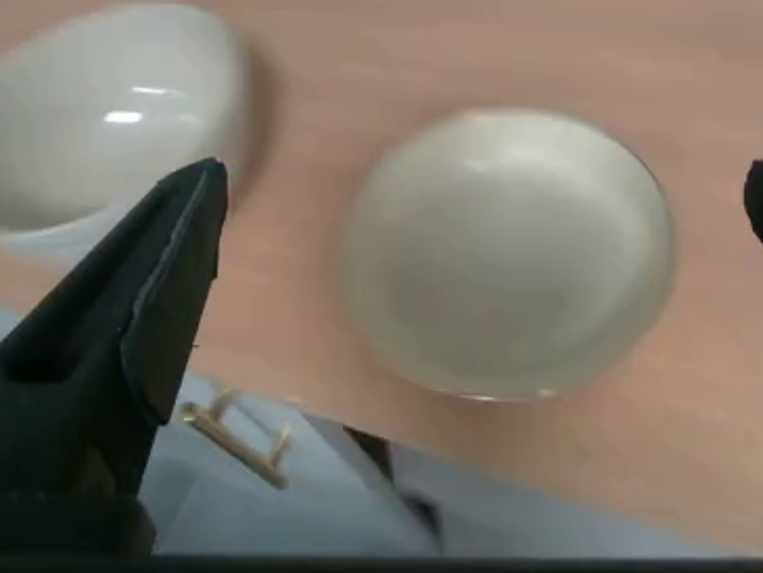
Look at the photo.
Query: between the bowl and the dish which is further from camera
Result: bowl
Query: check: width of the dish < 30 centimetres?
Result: yes
